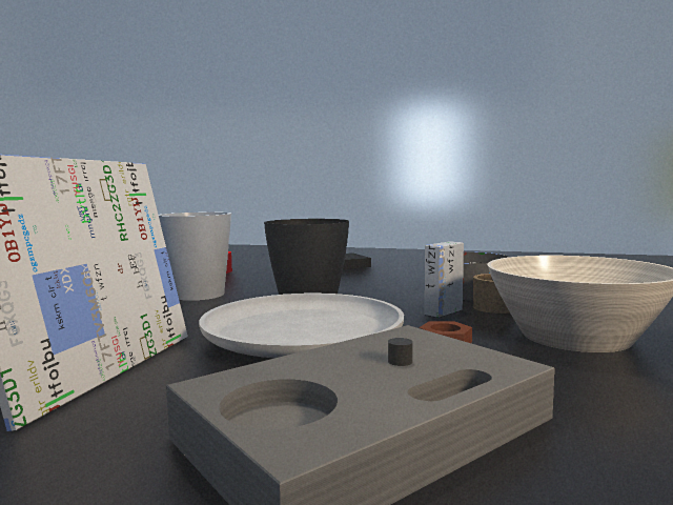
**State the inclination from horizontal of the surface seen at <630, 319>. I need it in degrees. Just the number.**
62

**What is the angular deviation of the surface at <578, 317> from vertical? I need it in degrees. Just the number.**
28

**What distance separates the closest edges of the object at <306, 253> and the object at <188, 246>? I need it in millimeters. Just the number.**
39

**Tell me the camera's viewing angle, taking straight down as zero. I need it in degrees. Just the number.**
83

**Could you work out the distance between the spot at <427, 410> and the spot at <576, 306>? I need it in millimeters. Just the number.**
177

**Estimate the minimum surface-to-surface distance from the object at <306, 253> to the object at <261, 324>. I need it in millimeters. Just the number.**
27

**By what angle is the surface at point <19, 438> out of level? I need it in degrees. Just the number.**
0

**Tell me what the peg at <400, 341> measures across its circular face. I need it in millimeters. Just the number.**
13

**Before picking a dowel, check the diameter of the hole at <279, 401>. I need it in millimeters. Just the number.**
50

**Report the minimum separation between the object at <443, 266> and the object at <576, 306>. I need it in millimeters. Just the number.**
40

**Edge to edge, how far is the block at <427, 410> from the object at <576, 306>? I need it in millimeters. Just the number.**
81

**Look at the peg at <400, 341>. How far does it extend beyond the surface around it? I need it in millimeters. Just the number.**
11

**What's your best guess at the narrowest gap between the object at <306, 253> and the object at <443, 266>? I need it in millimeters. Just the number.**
96

